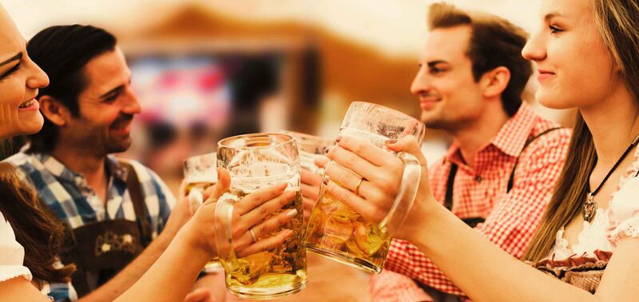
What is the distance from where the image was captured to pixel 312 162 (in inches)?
48.3

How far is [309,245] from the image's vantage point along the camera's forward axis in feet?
3.09

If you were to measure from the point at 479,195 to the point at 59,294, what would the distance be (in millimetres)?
1252

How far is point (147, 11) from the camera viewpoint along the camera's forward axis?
3.53m

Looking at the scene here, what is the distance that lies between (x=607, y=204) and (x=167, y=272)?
0.85m

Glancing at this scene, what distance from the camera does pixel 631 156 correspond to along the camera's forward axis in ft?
3.51

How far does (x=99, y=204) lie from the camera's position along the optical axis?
64.7 inches

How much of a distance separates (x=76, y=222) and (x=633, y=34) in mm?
1433

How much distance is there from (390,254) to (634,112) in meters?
0.79

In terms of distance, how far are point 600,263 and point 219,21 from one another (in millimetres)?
3268

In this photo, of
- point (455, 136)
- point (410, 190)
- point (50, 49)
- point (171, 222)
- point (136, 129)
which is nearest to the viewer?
point (410, 190)

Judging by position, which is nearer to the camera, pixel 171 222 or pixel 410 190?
pixel 410 190

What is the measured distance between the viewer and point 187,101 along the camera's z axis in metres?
3.60

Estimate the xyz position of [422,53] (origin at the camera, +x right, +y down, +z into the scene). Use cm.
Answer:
(38, -36, 205)

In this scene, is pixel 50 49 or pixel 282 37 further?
pixel 282 37

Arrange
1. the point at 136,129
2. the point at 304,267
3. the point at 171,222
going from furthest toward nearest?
the point at 136,129 → the point at 171,222 → the point at 304,267

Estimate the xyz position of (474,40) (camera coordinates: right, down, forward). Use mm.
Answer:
(565, -402, 2016)

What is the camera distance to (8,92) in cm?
98

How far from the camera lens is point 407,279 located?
1654mm

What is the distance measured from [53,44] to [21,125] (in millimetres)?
670

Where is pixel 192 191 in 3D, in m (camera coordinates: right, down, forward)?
(-0.26, 0.08, 1.15)

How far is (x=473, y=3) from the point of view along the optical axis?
2.31m

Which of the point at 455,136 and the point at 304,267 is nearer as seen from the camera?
the point at 304,267
